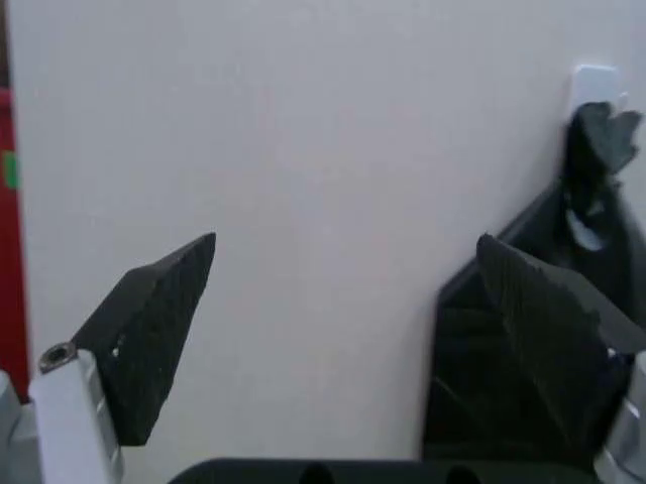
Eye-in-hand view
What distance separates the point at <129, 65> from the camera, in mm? Somewhere near 321 mm.
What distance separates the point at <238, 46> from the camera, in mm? Somewhere near 324 mm.
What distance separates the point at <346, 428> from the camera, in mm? Somewhere near 382 mm.
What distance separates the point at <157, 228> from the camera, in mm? Somewhere near 343 mm.
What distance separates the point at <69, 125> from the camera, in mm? Somewhere near 325 mm.
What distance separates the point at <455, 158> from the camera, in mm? Somewhere near 351 mm.
